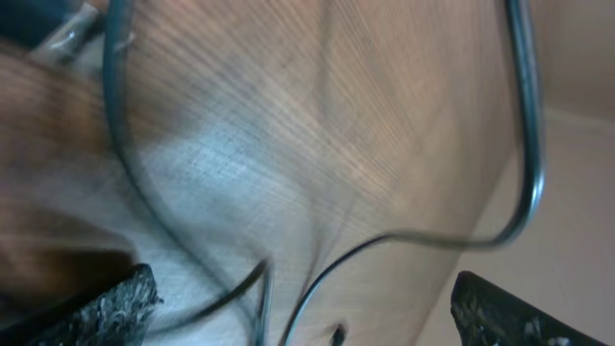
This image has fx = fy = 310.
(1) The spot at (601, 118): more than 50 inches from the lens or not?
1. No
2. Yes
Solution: 1. No
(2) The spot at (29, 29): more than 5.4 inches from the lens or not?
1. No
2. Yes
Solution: 1. No
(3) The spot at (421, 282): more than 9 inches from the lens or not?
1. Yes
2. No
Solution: 1. Yes
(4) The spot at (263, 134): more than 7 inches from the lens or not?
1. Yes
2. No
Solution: 2. No
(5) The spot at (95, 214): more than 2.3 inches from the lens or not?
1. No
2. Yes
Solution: 2. Yes
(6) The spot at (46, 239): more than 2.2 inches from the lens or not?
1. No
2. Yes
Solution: 2. Yes
